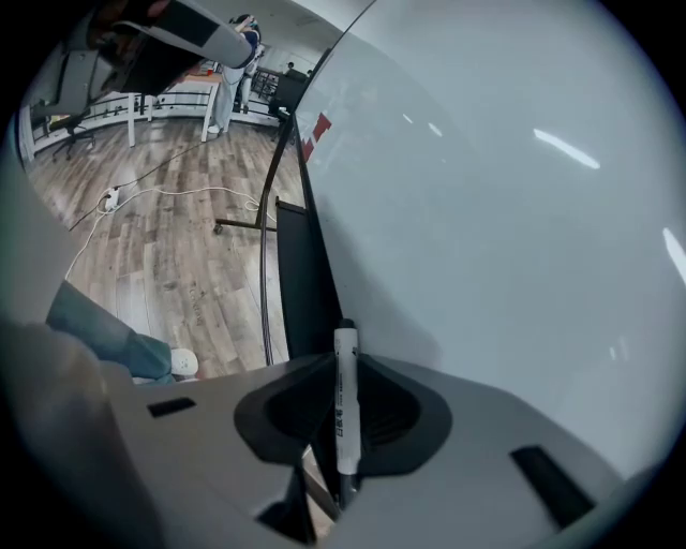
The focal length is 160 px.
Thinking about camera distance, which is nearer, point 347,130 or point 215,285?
point 347,130

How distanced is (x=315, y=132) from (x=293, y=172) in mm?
2066

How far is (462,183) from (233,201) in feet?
5.29

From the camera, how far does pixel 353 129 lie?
0.472ft

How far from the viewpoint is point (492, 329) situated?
2.09 inches

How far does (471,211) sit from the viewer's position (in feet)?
0.20

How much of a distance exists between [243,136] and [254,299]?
2535 mm

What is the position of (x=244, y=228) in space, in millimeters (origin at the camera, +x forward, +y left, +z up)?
(1097, 770, 344)

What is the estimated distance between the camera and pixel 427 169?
80 millimetres

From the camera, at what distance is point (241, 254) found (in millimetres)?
988

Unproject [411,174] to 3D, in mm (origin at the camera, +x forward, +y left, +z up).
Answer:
(90, -41, 64)

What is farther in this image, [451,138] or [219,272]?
[219,272]

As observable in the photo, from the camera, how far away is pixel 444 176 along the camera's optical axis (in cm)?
7.2

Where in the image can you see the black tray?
[304, 288]

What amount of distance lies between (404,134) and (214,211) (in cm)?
146.0

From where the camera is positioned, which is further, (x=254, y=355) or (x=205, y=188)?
(x=205, y=188)

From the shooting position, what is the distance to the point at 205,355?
608 millimetres

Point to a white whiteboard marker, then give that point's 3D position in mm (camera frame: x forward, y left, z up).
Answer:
(346,397), at (98, -1, -86)

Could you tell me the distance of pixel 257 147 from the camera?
5.779ft
